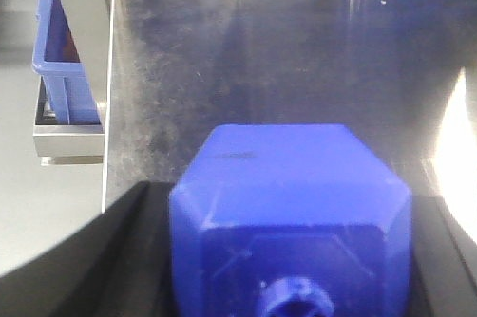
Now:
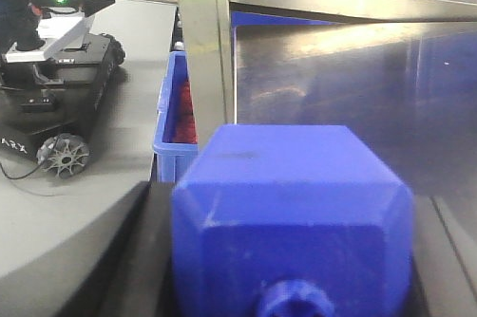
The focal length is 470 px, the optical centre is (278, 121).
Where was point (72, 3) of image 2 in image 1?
out of view
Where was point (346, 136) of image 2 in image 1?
moved
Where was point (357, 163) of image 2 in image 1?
on the gripper
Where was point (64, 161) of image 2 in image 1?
out of view
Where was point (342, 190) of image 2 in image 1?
moved
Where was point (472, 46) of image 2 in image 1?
out of view
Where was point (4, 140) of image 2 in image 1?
out of view
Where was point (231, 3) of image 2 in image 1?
out of view
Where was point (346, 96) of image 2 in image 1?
[258, 50]
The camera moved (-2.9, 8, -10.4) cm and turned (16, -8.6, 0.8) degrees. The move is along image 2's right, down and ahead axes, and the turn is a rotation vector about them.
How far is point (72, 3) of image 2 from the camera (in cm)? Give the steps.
Match in image 1: out of view, so can't triangulate
Depth by eye ~ 114.0 cm
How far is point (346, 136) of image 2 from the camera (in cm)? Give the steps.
Match in image 1: it moved, so can't triangulate
Depth by eye ~ 12.3 cm
